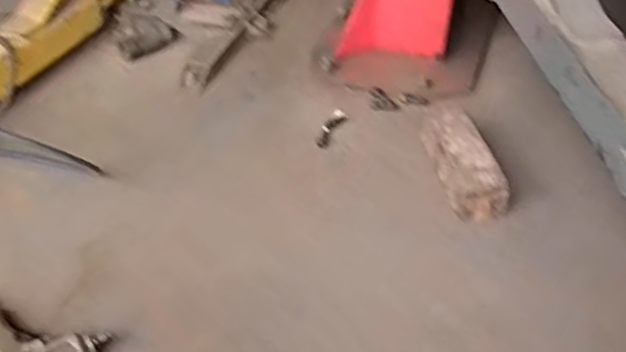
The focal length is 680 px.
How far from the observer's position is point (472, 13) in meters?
1.741

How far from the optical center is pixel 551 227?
3.980 ft

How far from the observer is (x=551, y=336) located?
3.407 feet

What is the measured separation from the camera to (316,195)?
126.1cm

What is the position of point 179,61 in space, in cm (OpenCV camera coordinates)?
(-31.3, -26.8, 160.3)

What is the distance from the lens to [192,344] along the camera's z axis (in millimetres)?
1020

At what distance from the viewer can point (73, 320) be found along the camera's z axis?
3.533 feet

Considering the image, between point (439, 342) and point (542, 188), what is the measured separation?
0.433 metres

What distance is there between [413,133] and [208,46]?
0.571 m

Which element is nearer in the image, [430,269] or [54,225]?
[430,269]

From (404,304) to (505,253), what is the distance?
0.224m

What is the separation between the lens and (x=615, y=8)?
1.563m

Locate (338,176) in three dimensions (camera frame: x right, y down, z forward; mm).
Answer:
(49, 1, 1319)

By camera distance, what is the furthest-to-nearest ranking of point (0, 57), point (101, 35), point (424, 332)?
point (101, 35) > point (0, 57) > point (424, 332)

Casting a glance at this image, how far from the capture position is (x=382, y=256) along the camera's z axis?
44.87 inches

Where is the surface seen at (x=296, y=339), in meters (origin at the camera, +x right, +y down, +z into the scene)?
(-0.025, 0.244, 1.002)

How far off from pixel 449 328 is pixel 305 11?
1.054 metres

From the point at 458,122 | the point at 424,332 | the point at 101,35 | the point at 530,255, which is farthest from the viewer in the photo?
the point at 101,35

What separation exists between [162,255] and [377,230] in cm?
37.1

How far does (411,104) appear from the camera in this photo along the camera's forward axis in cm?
146.6

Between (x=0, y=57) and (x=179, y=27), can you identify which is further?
(x=179, y=27)

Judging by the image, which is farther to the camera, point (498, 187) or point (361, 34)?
point (361, 34)

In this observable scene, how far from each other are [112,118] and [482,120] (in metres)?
0.783
